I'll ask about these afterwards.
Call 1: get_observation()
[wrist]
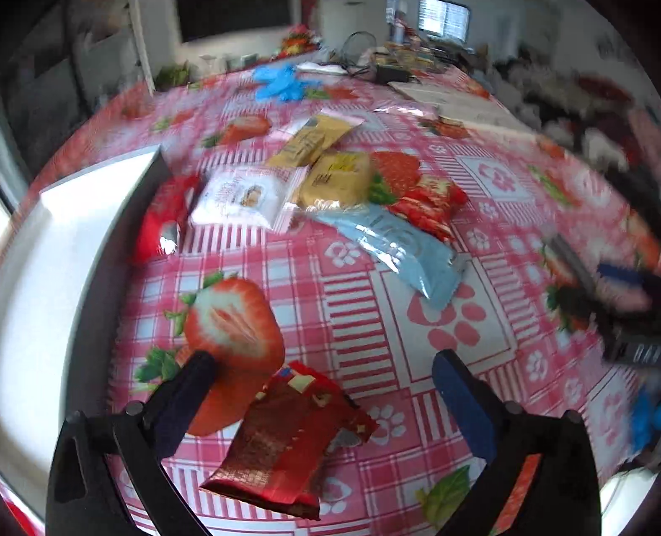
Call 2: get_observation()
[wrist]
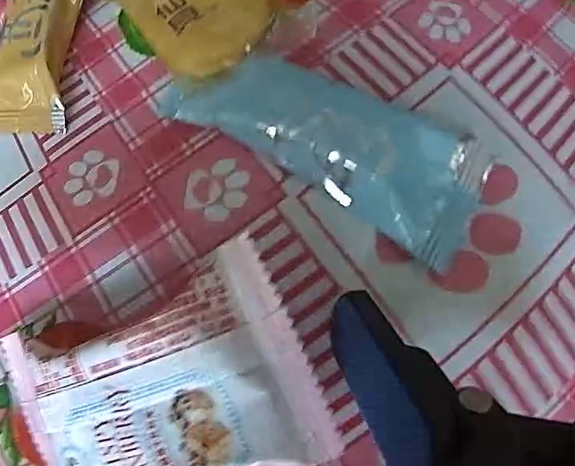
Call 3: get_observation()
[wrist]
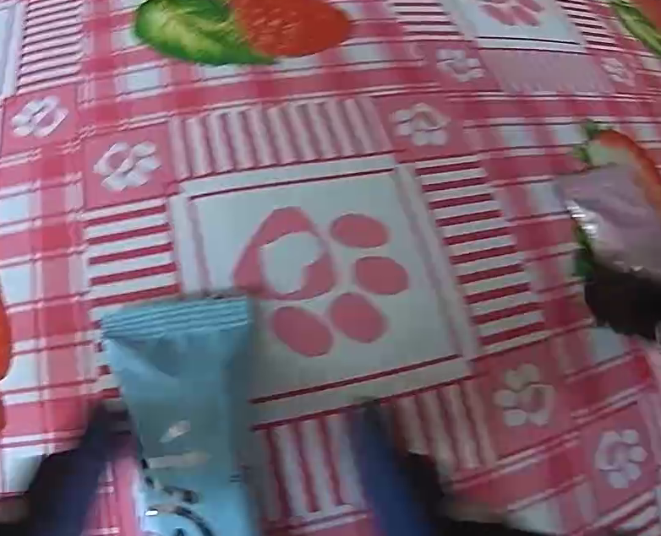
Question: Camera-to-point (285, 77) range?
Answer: Approx. 7 inches

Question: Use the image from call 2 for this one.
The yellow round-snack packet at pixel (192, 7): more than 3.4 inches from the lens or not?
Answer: Yes

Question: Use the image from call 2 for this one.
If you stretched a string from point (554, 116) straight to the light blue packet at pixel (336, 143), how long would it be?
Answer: Approx. 3 inches

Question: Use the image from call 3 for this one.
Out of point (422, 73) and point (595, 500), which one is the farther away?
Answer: Point (422, 73)

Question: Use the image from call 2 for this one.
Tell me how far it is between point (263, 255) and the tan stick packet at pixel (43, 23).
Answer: Approx. 4 inches

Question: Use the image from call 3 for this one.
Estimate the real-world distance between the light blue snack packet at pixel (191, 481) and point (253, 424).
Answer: Approx. 1 inch

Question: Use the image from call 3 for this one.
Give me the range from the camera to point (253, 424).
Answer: Approx. 5 inches

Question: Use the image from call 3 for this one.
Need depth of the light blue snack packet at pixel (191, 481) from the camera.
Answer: Approx. 4 inches

